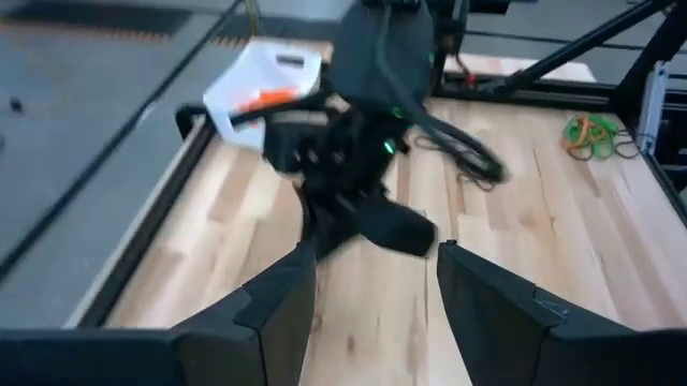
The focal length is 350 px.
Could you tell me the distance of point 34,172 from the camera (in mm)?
1668

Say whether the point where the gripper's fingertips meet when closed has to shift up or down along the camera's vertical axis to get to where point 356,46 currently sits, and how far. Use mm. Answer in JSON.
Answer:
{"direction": "up", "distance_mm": 109}

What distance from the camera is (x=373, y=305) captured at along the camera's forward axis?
40.8 centimetres

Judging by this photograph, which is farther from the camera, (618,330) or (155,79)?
(155,79)

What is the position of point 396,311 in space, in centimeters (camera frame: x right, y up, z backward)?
(5.8, -13.3, -40.3)

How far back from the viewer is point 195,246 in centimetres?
45.6

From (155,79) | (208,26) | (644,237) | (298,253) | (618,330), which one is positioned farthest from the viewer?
(208,26)

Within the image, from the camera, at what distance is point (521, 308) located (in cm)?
6.4

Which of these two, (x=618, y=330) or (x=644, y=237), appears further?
(x=644, y=237)

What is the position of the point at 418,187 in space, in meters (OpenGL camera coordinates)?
(0.108, 0.014, -0.527)

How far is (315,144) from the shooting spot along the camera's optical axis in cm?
24.5

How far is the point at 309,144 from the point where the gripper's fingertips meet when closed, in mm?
150

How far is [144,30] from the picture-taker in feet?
8.675

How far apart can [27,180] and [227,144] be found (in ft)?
5.507

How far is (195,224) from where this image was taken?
0.478 meters

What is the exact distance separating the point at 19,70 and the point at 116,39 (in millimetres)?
625

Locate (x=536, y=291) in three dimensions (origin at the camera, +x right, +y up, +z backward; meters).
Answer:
(0.040, -0.020, -0.073)

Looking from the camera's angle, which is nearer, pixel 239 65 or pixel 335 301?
pixel 335 301

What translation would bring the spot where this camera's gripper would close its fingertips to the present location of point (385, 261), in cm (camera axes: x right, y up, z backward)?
(4.0, -6.3, -33.6)

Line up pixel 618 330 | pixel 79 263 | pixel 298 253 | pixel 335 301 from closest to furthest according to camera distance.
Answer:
pixel 618 330 < pixel 298 253 < pixel 335 301 < pixel 79 263

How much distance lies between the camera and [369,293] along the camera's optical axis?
0.417 metres

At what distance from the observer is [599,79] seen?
719 mm

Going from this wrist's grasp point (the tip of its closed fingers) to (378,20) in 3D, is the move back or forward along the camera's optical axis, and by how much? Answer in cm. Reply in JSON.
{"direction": "forward", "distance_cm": 9.2}

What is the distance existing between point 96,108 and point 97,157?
1.517 ft

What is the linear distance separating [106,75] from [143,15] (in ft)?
2.920

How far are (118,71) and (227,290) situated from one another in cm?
248.9

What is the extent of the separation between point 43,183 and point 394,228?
2026 millimetres
